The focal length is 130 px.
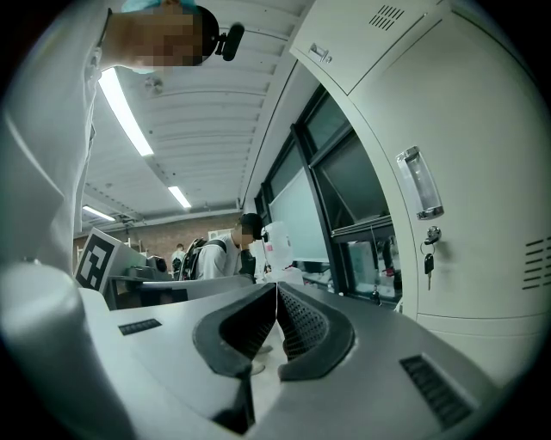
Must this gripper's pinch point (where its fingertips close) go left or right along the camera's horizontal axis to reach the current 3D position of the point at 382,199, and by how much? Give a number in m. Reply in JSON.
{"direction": "right", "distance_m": 0.888}

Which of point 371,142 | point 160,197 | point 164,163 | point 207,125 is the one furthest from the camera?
point 160,197

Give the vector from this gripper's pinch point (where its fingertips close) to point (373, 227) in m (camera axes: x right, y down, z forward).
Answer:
(0.721, 0.001, 0.723)

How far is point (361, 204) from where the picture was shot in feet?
3.594

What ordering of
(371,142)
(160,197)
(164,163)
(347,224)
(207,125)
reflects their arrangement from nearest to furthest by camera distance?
(371,142) < (347,224) < (207,125) < (164,163) < (160,197)

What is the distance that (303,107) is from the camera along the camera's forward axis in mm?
1268

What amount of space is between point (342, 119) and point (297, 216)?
1.356 metres

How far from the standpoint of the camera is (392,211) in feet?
0.586

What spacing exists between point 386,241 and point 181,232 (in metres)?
5.099

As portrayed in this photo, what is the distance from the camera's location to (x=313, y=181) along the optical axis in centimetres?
135.0

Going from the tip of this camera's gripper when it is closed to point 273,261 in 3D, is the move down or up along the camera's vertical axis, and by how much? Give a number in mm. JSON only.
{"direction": "down", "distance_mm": 349}

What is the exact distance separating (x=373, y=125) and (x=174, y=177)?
10.907ft

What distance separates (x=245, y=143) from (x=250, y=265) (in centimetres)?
204.7

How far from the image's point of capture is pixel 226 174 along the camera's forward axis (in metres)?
2.860

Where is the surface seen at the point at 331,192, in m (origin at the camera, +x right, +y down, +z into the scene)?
(0.606, -0.305, 1.337)

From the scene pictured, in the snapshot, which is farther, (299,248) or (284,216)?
(284,216)

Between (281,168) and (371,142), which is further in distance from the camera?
(281,168)

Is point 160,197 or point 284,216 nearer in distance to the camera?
point 284,216

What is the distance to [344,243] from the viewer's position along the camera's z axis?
1.283m

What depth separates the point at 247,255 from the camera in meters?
1.872

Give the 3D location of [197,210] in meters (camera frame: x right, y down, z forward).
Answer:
(-2.670, -0.336, 4.023)

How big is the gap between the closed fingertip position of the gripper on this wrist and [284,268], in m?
1.147

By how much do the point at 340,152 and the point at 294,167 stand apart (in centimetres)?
91.4

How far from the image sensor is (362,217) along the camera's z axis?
1.117 metres

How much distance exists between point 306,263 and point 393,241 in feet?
4.330

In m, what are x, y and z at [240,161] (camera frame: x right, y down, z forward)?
(-0.744, -1.216, 2.538)

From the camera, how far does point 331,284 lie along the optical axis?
3.924ft
